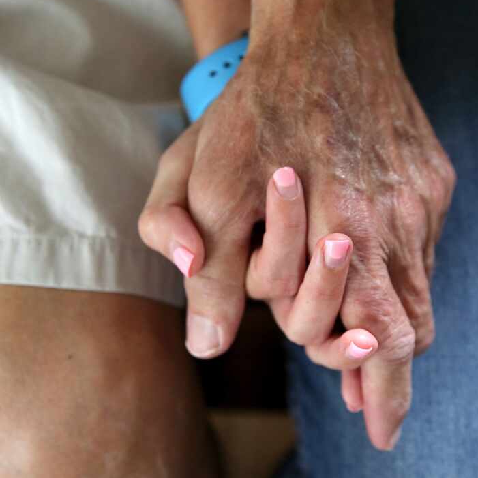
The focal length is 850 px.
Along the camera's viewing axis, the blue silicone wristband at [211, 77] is 0.371 meters out.
